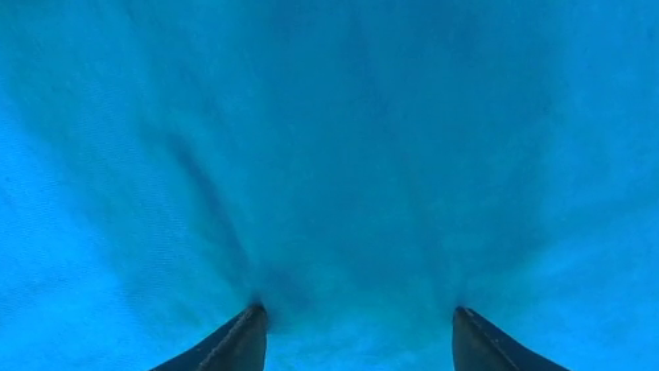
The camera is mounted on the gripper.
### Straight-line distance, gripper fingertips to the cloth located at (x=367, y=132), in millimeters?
55

